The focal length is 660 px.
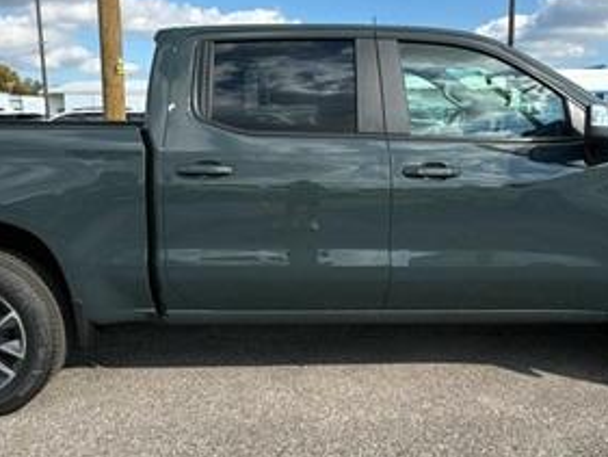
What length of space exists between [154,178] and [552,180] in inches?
73.4

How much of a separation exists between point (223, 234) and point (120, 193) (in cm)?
52

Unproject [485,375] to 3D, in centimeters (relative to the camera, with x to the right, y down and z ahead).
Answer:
(96, 76, 354)

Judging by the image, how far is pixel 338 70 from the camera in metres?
3.15

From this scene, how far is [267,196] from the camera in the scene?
305 cm

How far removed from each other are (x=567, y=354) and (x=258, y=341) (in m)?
1.80

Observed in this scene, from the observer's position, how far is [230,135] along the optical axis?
10.1 ft

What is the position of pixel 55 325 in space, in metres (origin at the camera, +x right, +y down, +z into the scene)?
(-1.18, 0.45, 3.17)

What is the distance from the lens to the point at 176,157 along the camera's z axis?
9.98ft

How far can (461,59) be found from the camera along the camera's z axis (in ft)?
10.4

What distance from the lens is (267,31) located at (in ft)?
10.5

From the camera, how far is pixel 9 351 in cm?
316

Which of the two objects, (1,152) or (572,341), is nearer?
(1,152)

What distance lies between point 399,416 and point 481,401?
441mm

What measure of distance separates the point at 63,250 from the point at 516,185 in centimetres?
215

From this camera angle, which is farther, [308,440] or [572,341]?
[572,341]

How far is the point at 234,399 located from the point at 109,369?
0.82 metres

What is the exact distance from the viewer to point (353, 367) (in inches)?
144

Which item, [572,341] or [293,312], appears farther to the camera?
[572,341]

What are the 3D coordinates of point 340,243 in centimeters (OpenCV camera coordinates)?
(17, 6, 312)

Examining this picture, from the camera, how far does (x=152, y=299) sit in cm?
322
